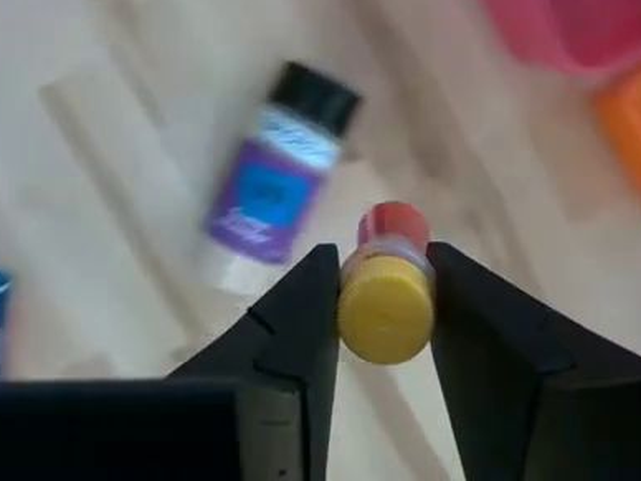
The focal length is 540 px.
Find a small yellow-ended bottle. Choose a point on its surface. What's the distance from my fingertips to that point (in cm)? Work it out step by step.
Where the fingertips would meet: pixel (395, 272), depth ≈ 10.9 cm
Small yellow-ended bottle: pixel (387, 271), depth ≈ 8.7 cm
Ahead = object depth − fingertip depth = 8.7 − 10.9 = -2.2 cm
Right of the fingertips ≈ -0.3 cm
Down from the fingertips ≈ -0.4 cm
Straight-line distance = √(ahead² + right² + down²) = √((-2.2)² + (-0.3)² + (-0.4)²) = 2.3 cm
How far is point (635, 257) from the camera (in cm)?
31.7
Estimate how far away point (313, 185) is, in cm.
25.3
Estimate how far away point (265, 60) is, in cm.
28.5
